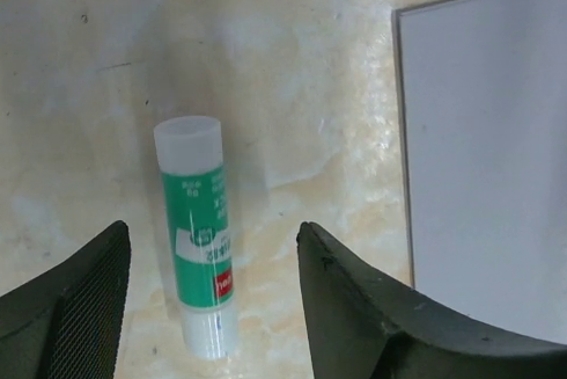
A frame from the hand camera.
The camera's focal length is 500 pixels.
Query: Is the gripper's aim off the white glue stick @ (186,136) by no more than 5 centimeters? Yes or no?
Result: Yes.
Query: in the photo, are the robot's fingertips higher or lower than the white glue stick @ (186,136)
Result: In the photo, the robot's fingertips appear lower than the white glue stick @ (186,136).
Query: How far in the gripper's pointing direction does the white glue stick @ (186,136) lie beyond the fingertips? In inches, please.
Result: Close to 0.7 inches.
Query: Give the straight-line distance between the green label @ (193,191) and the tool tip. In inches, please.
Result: Estimated at 0.6 inches.
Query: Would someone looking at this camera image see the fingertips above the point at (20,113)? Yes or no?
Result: No.
